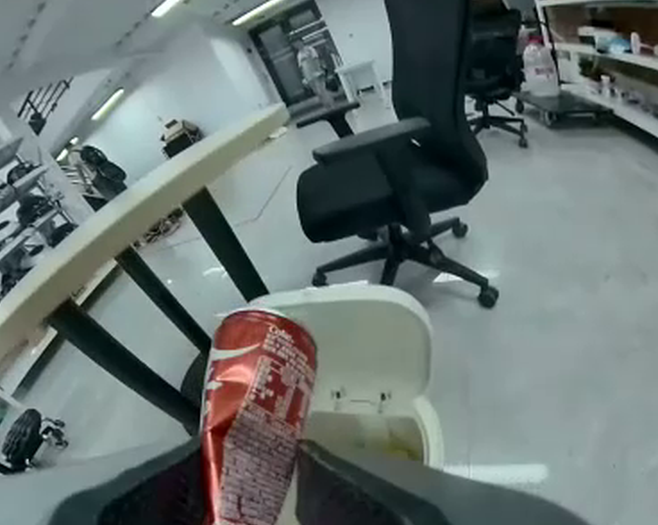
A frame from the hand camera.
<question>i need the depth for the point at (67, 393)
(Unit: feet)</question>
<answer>around 3.4 ft</answer>
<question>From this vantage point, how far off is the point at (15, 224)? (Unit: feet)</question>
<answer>around 4.2 ft</answer>
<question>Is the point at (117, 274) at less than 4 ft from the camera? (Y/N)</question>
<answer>N</answer>
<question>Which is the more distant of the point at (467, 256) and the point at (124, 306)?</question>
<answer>the point at (124, 306)</answer>
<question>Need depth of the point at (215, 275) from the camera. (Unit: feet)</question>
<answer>around 5.2 ft</answer>
